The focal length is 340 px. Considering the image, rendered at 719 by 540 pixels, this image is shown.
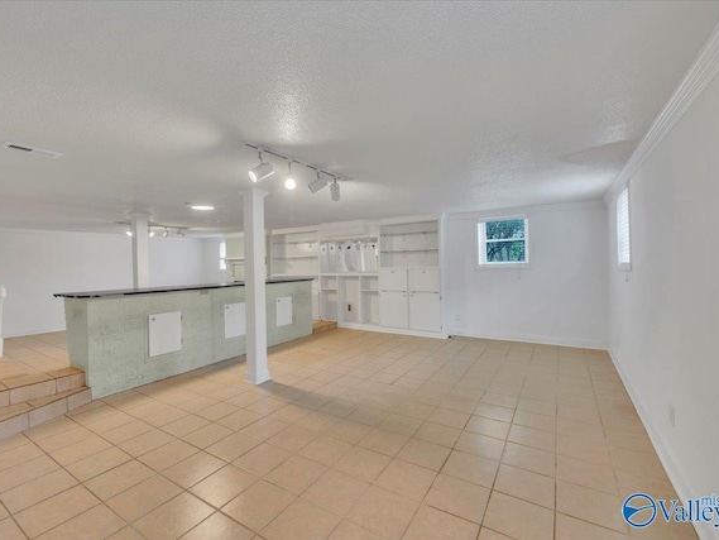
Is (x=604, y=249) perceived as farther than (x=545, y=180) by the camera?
Yes

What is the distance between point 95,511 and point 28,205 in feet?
14.3

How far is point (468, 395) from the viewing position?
142 inches

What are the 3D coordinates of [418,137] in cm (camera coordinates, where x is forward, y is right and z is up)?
(248, 42, 95)

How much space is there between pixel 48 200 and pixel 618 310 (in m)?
7.13

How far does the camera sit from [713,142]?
1655mm

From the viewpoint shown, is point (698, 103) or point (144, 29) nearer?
point (144, 29)

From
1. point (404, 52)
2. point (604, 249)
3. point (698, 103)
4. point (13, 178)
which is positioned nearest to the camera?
point (404, 52)

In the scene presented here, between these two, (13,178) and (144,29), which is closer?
(144,29)

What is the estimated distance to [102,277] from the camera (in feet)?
25.3

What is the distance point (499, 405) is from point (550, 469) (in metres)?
1.02

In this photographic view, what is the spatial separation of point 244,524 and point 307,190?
324 cm

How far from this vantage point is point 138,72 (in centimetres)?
156

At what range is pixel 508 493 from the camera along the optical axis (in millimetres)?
2111

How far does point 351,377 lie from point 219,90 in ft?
11.0

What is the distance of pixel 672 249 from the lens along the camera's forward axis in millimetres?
2202

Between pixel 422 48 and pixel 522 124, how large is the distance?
118 centimetres

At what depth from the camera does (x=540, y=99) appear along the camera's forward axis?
6.46ft

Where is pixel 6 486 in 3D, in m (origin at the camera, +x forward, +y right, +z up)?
(2.12, -2.26, -1.39)

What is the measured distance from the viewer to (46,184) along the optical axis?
11.2 ft

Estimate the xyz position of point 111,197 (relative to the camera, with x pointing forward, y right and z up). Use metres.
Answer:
(4.16, -3.09, 0.90)

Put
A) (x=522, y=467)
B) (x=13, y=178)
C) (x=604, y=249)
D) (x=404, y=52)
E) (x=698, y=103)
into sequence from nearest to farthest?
(x=404, y=52), (x=698, y=103), (x=522, y=467), (x=13, y=178), (x=604, y=249)

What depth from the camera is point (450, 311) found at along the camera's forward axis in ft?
21.2
